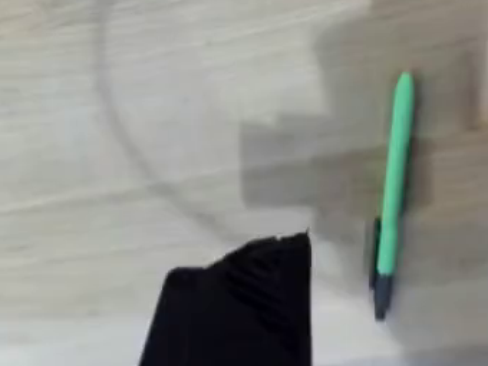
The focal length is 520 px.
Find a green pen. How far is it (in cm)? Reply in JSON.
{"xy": [392, 191], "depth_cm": 29.0}
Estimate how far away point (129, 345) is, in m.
0.344
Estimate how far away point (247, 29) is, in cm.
27.0
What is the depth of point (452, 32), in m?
0.266
